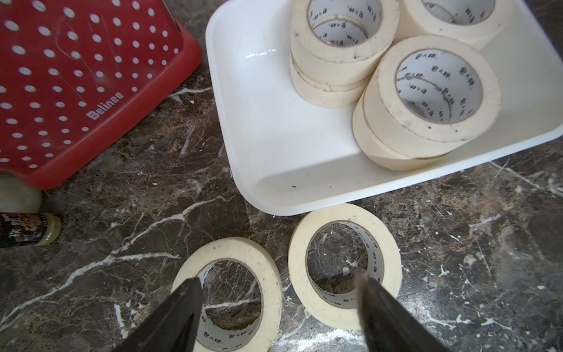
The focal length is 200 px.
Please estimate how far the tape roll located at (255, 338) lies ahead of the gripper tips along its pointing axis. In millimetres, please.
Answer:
42
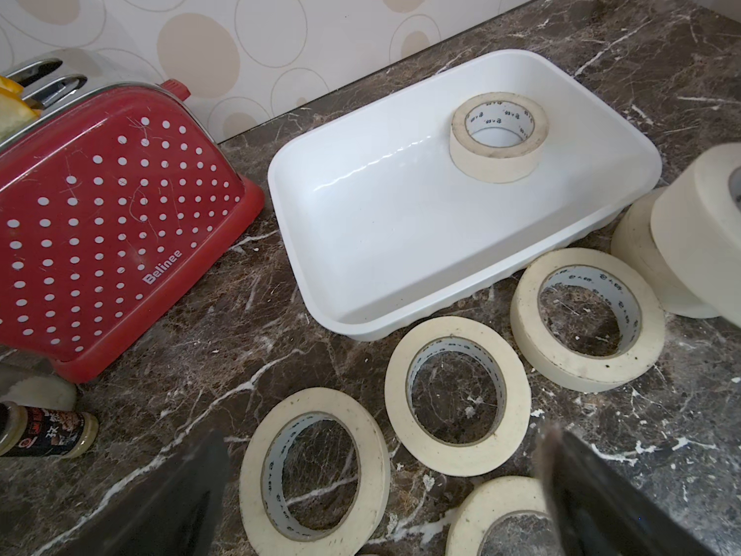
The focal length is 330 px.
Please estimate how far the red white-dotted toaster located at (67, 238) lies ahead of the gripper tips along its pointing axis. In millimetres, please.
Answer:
193
